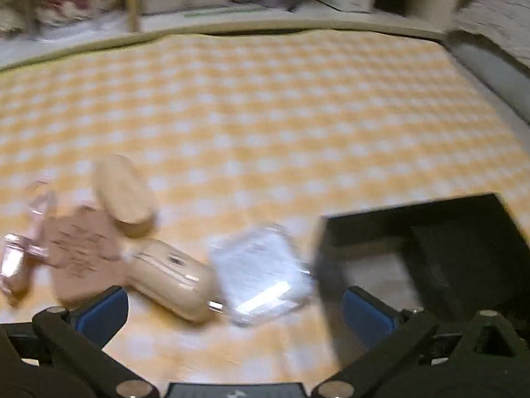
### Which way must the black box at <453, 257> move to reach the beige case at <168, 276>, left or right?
Left

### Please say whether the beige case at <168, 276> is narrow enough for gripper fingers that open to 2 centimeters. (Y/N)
N

